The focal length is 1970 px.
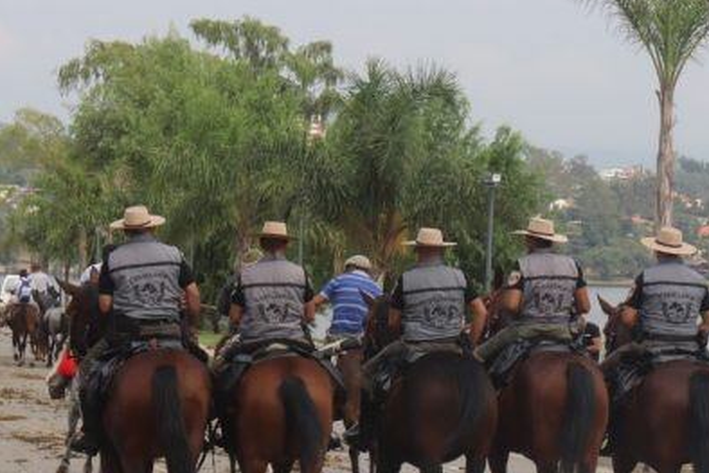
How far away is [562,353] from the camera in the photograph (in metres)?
15.1

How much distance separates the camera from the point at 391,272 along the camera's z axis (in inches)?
2210

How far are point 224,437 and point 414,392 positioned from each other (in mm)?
1490

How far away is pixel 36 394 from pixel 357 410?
16.6 meters

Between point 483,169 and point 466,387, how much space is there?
42.2 meters

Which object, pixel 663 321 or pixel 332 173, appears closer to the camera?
pixel 663 321

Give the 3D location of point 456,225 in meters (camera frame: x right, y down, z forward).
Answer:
(2.79, -0.30, 54.05)

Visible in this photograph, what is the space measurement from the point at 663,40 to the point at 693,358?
24049mm

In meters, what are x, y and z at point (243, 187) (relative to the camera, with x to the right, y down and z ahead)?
(-3.56, -1.56, 63.45)

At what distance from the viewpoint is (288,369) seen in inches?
557

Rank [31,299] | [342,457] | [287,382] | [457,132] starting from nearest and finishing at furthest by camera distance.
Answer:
[287,382]
[342,457]
[31,299]
[457,132]

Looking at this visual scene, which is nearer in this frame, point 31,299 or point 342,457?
point 342,457

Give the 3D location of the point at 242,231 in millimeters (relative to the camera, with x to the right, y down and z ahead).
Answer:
(-3641, -174, 63894)

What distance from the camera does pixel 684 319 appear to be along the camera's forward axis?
1531 cm

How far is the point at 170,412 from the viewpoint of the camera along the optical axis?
13.8m

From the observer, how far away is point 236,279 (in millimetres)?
14888

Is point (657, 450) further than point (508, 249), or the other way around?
point (508, 249)

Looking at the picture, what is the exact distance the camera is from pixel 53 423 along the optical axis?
28.0m

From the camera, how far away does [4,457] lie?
23.2 meters

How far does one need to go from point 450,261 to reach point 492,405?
149ft

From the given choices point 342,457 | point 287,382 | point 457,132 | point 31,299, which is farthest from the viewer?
point 457,132

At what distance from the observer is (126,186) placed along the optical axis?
258 feet

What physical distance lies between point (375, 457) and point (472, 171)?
37153 mm
